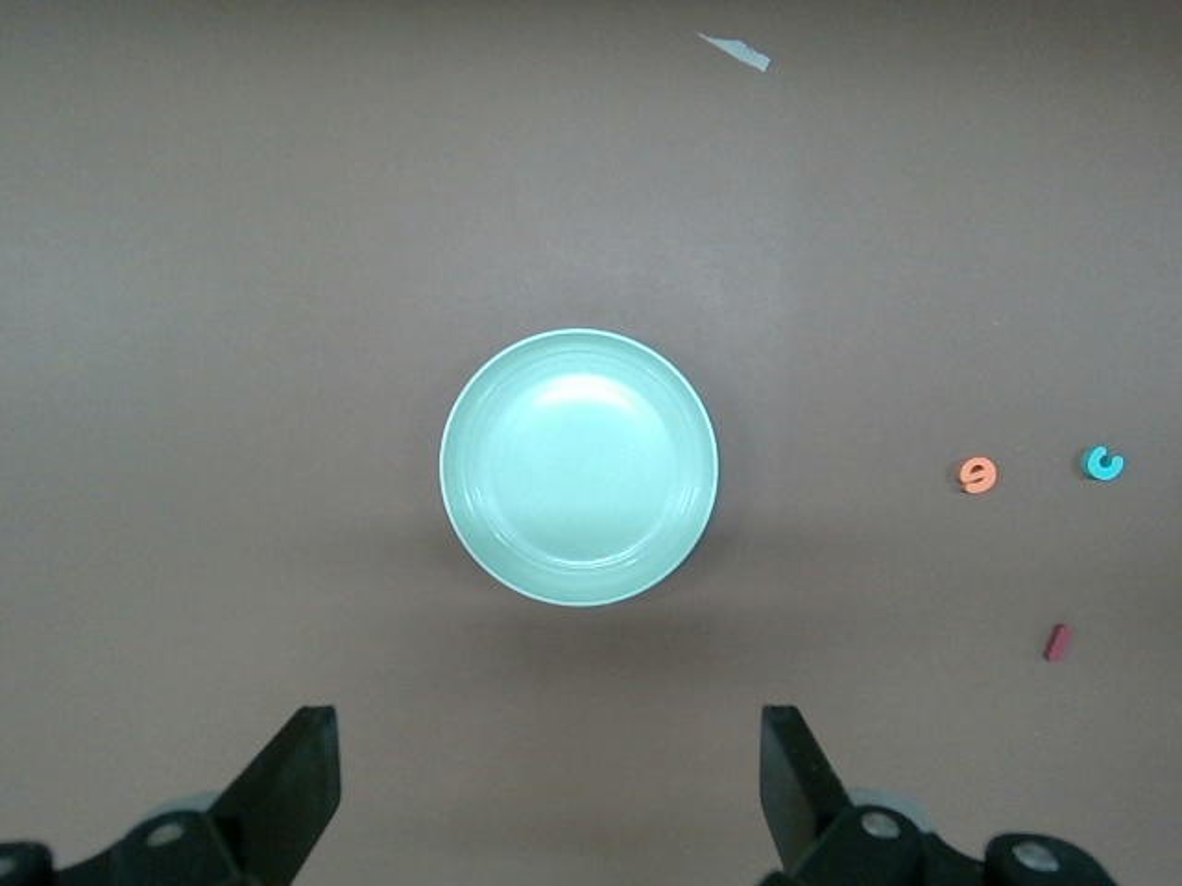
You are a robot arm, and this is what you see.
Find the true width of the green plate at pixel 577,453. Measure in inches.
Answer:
7.8 in
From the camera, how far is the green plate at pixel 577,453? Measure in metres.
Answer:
0.528 m
